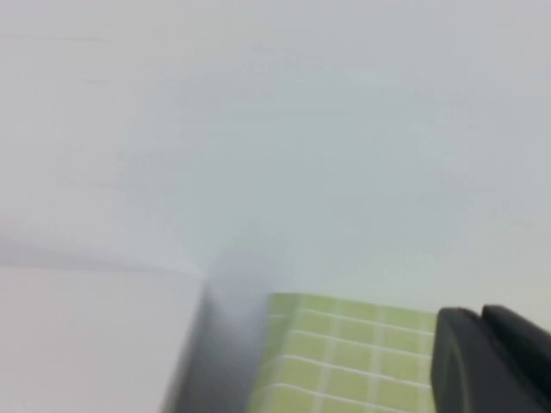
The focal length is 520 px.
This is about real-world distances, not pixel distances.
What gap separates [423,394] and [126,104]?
16.69 inches

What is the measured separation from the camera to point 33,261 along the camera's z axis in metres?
0.665

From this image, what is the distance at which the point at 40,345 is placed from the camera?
1.874 ft

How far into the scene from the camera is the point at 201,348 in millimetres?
694

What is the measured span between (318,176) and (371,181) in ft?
0.177

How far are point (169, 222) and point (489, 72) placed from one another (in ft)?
1.192

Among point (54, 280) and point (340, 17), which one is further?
point (54, 280)

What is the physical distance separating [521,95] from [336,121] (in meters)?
0.163

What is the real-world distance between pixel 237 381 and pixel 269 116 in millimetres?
380

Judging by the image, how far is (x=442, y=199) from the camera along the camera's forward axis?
522 mm

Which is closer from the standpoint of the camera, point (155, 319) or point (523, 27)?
point (523, 27)

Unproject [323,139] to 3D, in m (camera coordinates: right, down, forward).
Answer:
(0.050, -0.078, 0.517)

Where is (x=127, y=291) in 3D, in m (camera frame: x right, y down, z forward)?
(-0.183, 0.092, 0.662)

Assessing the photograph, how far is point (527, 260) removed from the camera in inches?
21.03

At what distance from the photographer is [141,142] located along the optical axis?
55.7 centimetres

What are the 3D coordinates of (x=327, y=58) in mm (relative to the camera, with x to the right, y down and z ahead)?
(50, -147, 480)

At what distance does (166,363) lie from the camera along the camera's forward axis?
1.816ft

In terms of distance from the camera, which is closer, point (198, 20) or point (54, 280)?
point (198, 20)

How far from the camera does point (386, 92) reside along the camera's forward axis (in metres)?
0.484

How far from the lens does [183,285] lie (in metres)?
0.676

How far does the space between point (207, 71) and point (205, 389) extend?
44.0cm
